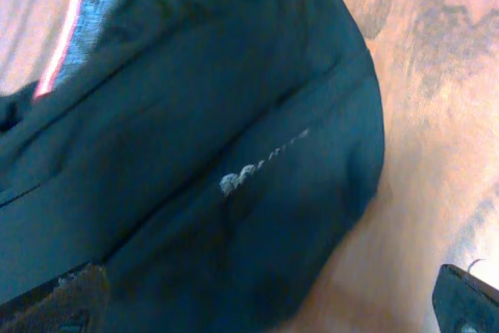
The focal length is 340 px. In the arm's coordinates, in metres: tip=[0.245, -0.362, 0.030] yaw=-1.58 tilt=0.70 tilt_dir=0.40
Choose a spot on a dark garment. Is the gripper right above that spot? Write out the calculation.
Dark garment: pixel (184, 171)
Spot straight below the gripper: (301, 277)
Error right in the picture: about -0.051 m
Error up in the picture: about 0.043 m
Picture right, in the arm's axes = (cos(yaw), sin(yaw)) = (cos(-1.58), sin(-1.58)) = (-0.009, -1.000)
Picture up, in the arm's axes = (-sin(yaw), cos(yaw)) = (1.000, -0.009)
Move = error right * picture right + error up * picture up = -0.051 * (-0.009, -1.000) + 0.043 * (1.000, -0.009) = (0.043, 0.051) m
New position = tip + move = (0.245, -0.362) + (0.043, 0.051) = (0.288, -0.311) m
Distance to move = sqrt(0.043^2 + 0.051^2) = 0.067 m
Lined up (within 0.02 m)? 0.067 >= 0.02, so no
